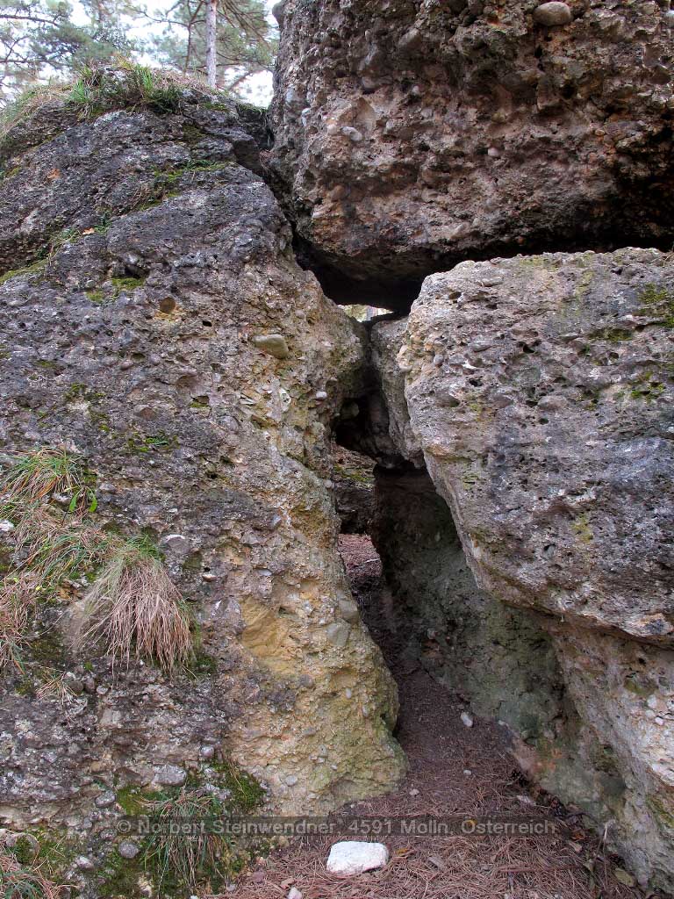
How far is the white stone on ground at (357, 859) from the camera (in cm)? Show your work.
Edge pixels: (327, 858), (388, 858)
Real size ~ 27.5 cm
Apparent size = 388 - 327 = 61 px
Focal length ~ 570 px
Depth = focal length * real size / apparent size = 570 * 27.5 / 61 = 257.0 cm
